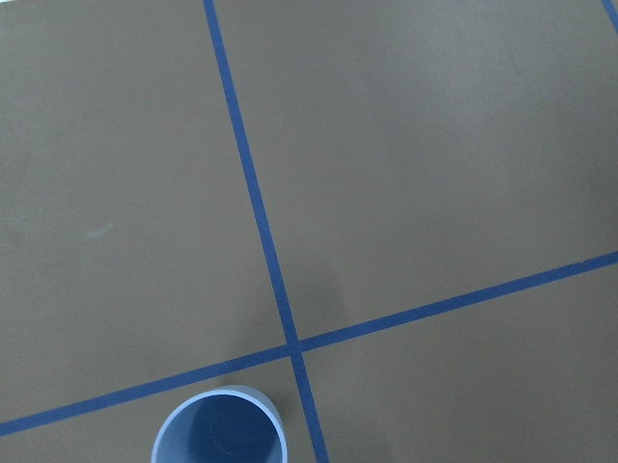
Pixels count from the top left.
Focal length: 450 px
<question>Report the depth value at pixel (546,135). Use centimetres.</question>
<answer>Pixel (546,135) sits 42.6 centimeters from the camera.</answer>
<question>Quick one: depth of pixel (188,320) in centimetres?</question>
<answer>From the lens, pixel (188,320) is about 38.2 centimeters away.</answer>
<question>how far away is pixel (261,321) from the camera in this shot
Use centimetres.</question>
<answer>The photo places pixel (261,321) at a depth of 38.4 centimeters.</answer>
